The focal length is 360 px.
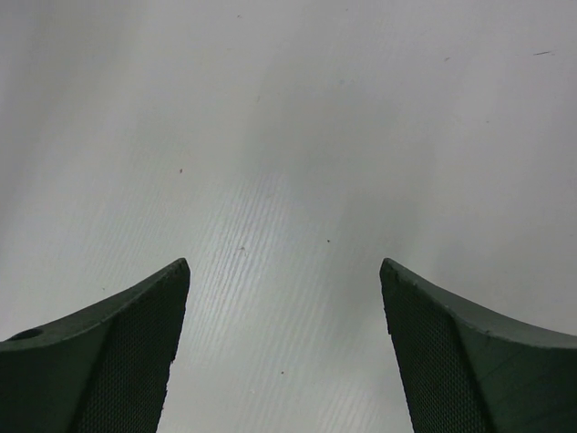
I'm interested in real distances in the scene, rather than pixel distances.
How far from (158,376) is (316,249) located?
16.9 centimetres

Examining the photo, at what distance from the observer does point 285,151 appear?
278 mm

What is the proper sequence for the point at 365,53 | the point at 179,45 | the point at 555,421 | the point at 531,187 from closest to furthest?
the point at 555,421, the point at 531,187, the point at 365,53, the point at 179,45

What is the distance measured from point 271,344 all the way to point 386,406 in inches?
3.66

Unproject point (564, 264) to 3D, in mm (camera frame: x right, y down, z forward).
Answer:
(184, 32, 236)

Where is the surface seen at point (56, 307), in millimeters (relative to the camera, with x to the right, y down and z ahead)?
(-202, 80, 307)

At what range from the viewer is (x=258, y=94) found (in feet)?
0.938

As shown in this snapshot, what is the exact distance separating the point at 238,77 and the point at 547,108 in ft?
0.748

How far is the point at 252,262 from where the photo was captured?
277 mm

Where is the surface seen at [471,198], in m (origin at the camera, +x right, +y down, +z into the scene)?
(0.129, -0.013, 0.250)

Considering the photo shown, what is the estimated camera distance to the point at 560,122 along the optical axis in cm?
24.3

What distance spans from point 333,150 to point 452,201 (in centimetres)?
9.3

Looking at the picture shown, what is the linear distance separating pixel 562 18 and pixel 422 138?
12.4 centimetres

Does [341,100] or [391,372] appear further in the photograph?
[341,100]

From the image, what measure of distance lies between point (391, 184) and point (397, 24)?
0.404 feet

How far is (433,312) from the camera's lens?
9.6 cm

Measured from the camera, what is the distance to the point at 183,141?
0.969ft

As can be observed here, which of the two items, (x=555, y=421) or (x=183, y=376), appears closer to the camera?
(x=555, y=421)

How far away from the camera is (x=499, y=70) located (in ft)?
0.828

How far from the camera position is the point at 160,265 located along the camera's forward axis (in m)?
0.291

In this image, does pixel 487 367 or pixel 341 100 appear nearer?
pixel 487 367

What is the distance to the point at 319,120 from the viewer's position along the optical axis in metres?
0.275

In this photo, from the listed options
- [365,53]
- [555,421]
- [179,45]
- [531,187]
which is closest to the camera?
[555,421]
